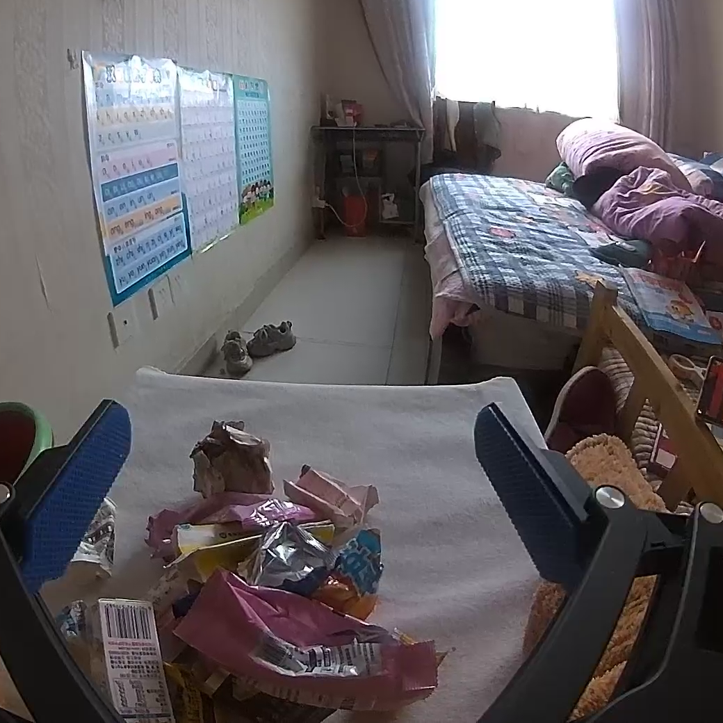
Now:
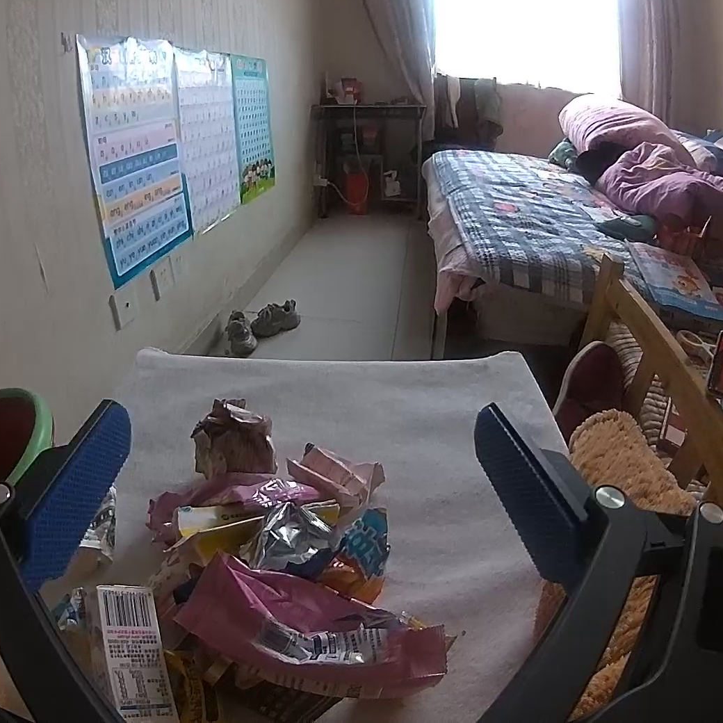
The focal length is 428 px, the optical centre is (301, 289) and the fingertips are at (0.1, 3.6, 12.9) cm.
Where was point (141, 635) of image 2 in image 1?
[141, 646]
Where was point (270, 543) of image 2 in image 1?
[267, 561]
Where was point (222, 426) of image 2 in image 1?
[220, 447]
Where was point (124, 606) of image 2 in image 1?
[124, 619]
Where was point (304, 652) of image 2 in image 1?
[299, 665]
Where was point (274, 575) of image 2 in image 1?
[271, 592]
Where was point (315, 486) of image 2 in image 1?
[311, 506]
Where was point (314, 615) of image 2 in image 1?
[310, 630]
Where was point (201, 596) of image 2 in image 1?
[200, 610]
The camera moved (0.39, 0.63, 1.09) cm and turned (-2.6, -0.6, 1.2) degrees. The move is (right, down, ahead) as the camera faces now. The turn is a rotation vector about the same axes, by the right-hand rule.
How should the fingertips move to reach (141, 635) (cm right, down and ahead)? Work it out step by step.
Same point in image 1: (141, 646)
Lens distortion: too large to triangulate
Depth: about 17.7 cm
Right of the camera: about -9.5 cm
Down from the camera: about 20.5 cm
Offset = (right, down, depth) - fingertips = (-9.5, 20.5, 17.7) - (0.1, 3.6, 12.9) = (-9.6, 16.9, 4.8) cm
Between the fingers? no
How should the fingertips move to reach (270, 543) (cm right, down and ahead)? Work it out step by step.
Same point in image 1: (267, 561)
Lens distortion: too large to triangulate
Depth: about 24.2 cm
Right of the camera: about -2.0 cm
Down from the camera: about 16.5 cm
Offset = (right, down, depth) - fingertips = (-2.0, 16.5, 24.2) - (0.1, 3.6, 12.9) = (-2.1, 12.9, 11.3) cm
Between the fingers? no
